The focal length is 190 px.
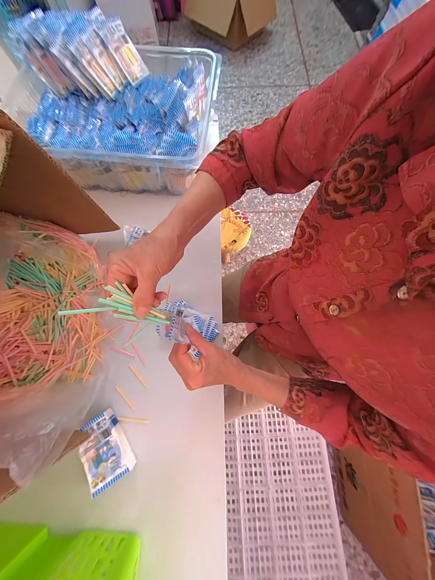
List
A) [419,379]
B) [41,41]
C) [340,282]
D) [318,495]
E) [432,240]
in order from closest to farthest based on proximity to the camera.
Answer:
[432,240]
[419,379]
[340,282]
[41,41]
[318,495]

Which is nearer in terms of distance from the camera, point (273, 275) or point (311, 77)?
point (273, 275)

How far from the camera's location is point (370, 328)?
0.728 ft

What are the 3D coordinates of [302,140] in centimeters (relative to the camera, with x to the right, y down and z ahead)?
(9.9, -17.4, 22.1)

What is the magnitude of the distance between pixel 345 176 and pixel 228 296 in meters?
0.392

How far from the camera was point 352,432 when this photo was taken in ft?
0.879

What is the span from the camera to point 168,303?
0.404 meters

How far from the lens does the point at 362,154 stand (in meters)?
0.168

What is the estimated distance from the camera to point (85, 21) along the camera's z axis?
1.333 ft

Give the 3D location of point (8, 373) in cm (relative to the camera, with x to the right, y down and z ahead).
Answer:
(-37.5, 14.9, 33.9)

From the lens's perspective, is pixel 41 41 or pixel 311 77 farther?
pixel 311 77

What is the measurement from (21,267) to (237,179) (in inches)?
17.45

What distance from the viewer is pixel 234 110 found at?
5.603 ft

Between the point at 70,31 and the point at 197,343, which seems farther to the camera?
the point at 70,31

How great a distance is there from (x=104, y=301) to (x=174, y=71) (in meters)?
0.673

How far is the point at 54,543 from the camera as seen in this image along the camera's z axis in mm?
292

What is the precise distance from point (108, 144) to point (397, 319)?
57.3cm

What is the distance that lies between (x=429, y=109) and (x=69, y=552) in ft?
2.150

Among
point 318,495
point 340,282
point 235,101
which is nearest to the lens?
point 340,282

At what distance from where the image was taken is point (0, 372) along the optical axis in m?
0.338

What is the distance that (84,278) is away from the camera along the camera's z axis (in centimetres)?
40.5

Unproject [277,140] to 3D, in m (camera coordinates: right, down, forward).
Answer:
(0.079, -0.196, 0.247)

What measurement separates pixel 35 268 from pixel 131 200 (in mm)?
272
